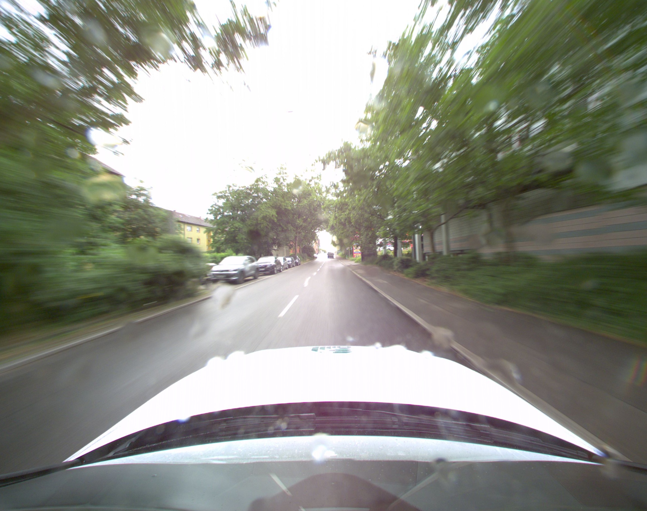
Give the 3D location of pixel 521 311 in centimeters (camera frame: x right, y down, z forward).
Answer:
(418, 123, 524)

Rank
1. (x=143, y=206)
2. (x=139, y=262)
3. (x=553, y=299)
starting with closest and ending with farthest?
(x=553, y=299), (x=139, y=262), (x=143, y=206)

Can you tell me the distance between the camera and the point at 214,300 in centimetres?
872

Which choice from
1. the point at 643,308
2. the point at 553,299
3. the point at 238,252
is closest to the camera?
the point at 643,308

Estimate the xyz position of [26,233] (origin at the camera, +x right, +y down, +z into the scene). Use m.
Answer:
(-4.61, -0.31, 3.70)

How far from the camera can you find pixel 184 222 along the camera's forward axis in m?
55.2

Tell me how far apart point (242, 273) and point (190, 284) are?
5.27 meters

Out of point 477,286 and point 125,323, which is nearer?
point 125,323

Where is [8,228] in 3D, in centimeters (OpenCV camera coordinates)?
(-457, -36, 346)

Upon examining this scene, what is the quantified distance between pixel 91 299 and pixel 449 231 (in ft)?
92.9

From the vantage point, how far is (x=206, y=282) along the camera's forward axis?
11.8 metres

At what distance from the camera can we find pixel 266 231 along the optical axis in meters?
37.2

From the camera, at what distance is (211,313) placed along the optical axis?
670 centimetres

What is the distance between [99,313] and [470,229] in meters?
25.3

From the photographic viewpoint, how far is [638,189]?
6700 mm

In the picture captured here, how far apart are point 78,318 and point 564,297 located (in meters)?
9.89

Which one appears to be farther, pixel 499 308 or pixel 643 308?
pixel 499 308

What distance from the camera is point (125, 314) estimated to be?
601 cm

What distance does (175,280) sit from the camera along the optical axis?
8925 millimetres

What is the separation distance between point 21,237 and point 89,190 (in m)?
2.91

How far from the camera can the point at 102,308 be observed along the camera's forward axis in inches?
221

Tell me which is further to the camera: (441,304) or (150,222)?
(150,222)

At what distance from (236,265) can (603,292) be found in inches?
579
